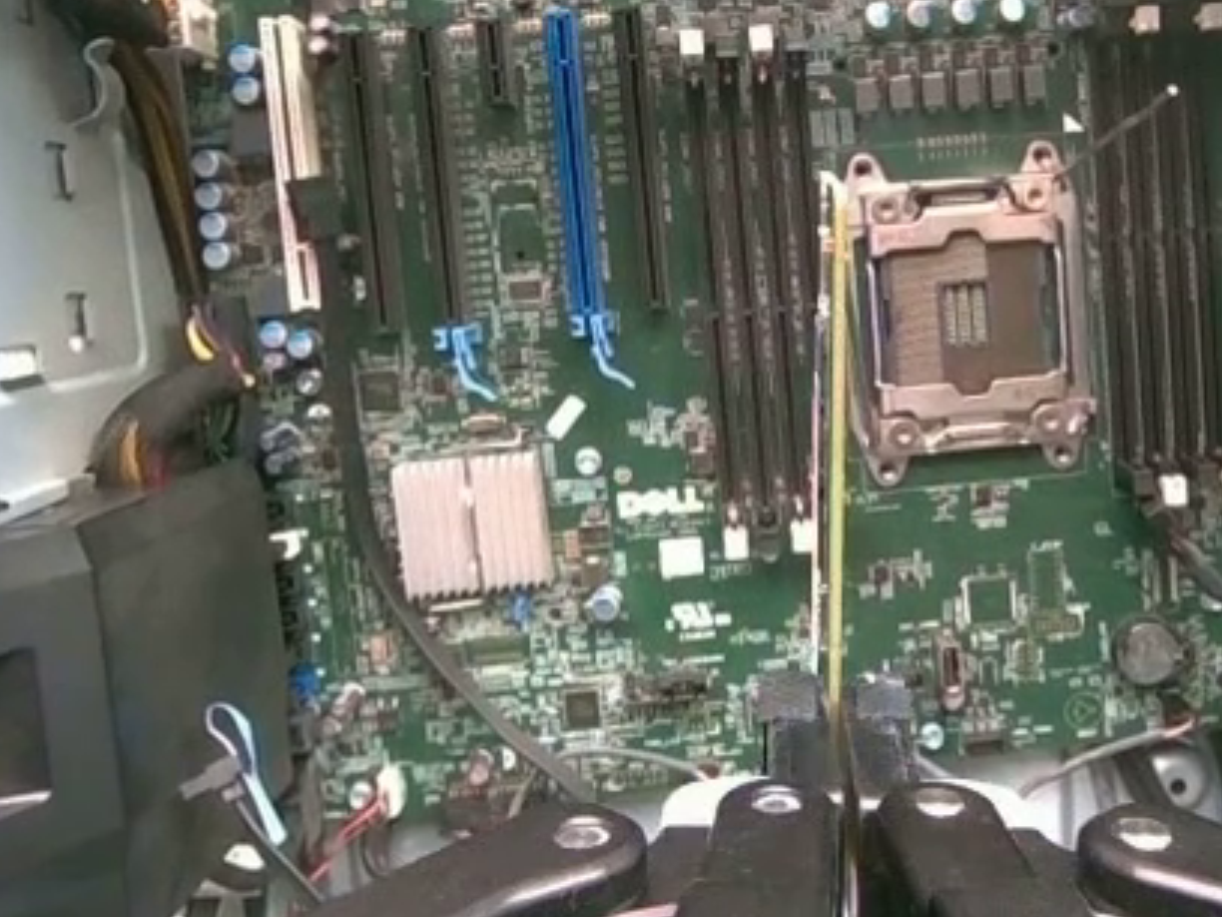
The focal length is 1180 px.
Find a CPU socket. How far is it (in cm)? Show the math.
Location: (971, 262)
Opposite edges: (959, 180), (977, 446)
Size in the image = √((977 - 959)² + (446 - 180)²) = 267 px
Physical size ≈ 8.3 cm
Distance from the camera = focal length · physical size / size in the image = 1180 · 8.3 / 267 = 36.7 cm
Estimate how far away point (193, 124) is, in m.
0.36
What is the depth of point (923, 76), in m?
0.36
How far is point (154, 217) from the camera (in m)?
0.35
